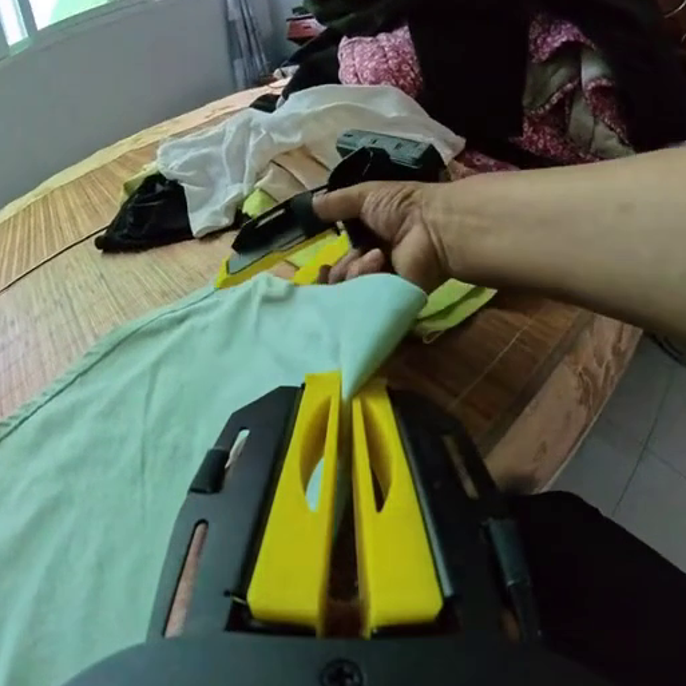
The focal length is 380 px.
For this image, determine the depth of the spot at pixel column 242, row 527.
2.7 inches
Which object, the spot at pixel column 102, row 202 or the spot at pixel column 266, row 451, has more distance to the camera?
The spot at pixel column 102, row 202
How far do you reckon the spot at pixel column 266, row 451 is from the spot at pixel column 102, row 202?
31.0 inches
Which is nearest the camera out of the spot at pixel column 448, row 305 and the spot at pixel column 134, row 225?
The spot at pixel column 448, row 305
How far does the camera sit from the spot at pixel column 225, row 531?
2.7 inches
